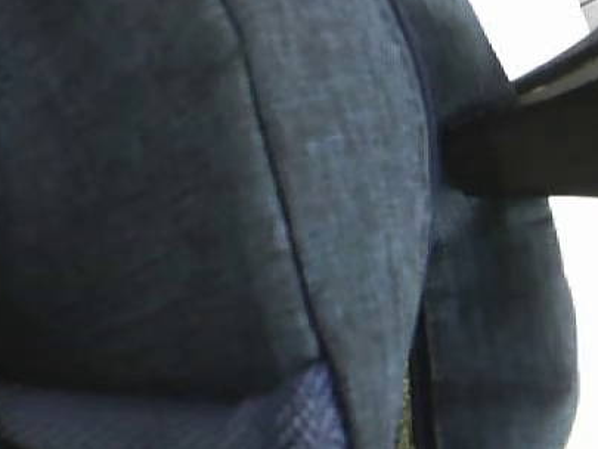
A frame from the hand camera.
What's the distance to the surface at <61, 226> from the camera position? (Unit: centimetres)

12.7 centimetres.

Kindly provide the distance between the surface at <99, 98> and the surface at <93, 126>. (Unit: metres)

Straight line: 0.005 metres.

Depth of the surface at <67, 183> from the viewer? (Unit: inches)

The camera is 4.9 inches from the surface at <67, 183>.

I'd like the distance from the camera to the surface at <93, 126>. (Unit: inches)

It's 4.8 inches away.

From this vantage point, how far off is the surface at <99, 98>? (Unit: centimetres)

That's 12.0 centimetres.

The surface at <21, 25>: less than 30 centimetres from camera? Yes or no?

Yes.

